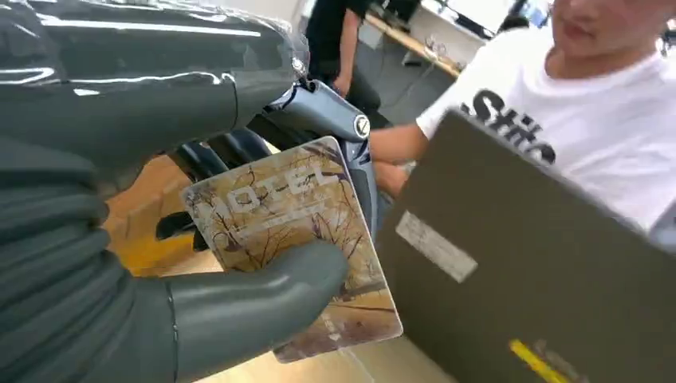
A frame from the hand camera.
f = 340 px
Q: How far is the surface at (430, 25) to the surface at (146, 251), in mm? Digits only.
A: 2813
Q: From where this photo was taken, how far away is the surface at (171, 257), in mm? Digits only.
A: 287
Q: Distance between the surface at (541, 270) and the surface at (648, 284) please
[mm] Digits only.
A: 54
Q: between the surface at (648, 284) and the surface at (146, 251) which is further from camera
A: surface at (146, 251)
